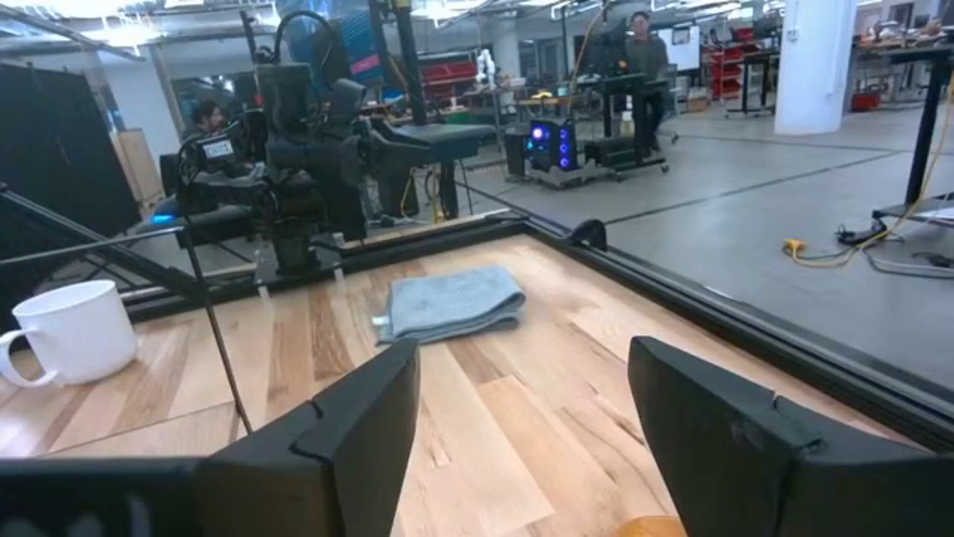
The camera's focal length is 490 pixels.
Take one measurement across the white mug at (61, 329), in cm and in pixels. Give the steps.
Actual size ≈ 10.9 cm
Edges: (52, 289), (75, 383)
Size in the image = √((75 − 52)² + (383 − 289)²) = 97 px
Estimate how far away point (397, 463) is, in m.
0.086
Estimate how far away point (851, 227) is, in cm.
288.6
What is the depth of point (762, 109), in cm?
558.4
